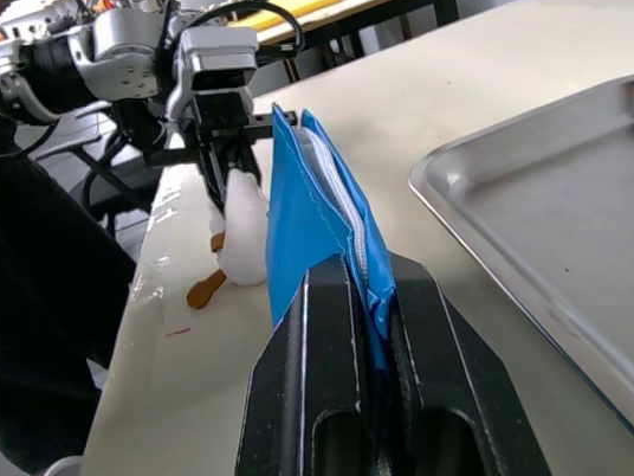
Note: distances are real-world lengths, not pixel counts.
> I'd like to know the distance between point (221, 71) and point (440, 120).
21.9cm
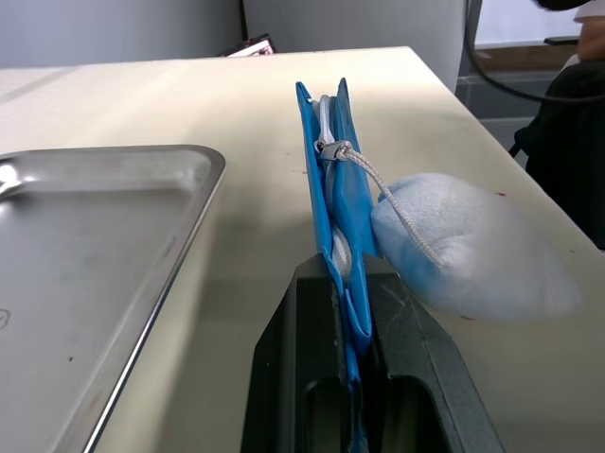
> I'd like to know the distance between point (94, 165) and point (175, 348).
20.3cm
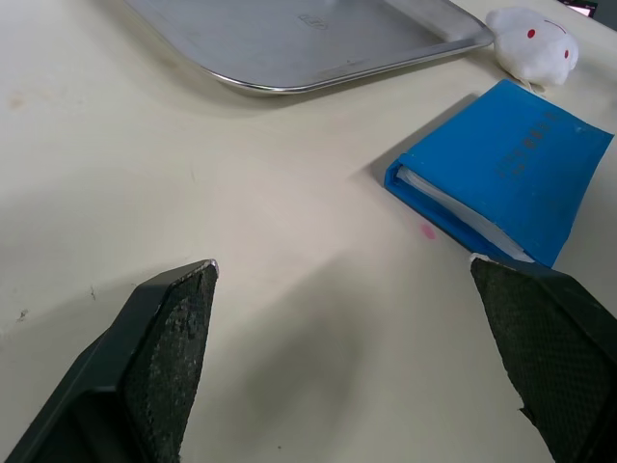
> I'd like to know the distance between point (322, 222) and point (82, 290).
9.5cm
